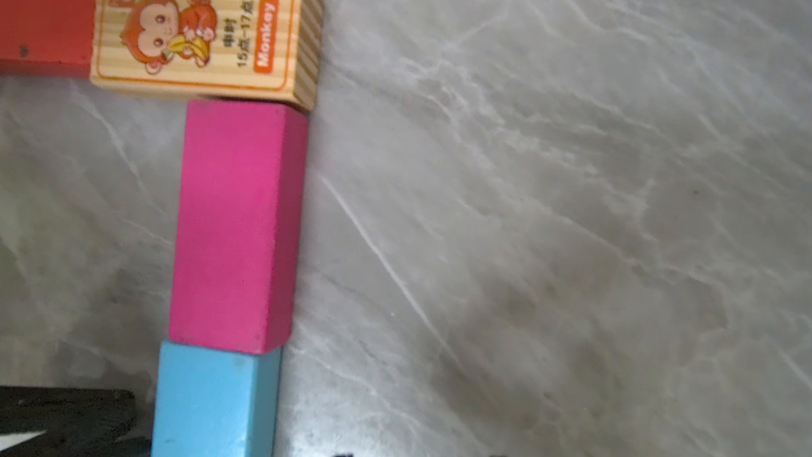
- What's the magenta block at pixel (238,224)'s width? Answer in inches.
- 1.2 inches
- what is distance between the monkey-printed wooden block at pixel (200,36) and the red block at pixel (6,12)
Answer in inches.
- 2.5 inches or so.
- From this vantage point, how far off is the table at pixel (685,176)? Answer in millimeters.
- Looks like 113 millimeters.
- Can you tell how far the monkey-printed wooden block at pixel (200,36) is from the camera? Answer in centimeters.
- That's 11.9 centimeters.
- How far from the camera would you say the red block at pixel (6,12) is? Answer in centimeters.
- The red block at pixel (6,12) sits about 12.9 centimeters away.
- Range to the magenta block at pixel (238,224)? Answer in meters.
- Looks like 0.117 meters.
